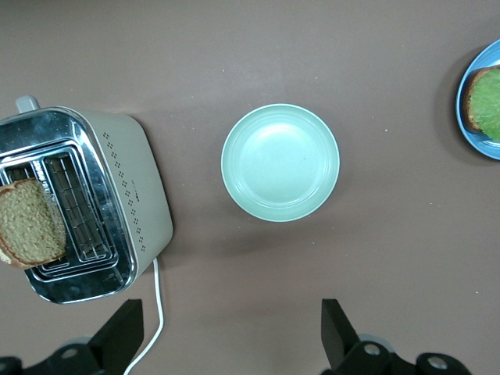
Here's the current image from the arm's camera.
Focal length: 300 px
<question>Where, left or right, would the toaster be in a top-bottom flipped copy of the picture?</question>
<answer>left</answer>
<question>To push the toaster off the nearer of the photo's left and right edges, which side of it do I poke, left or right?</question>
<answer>right</answer>
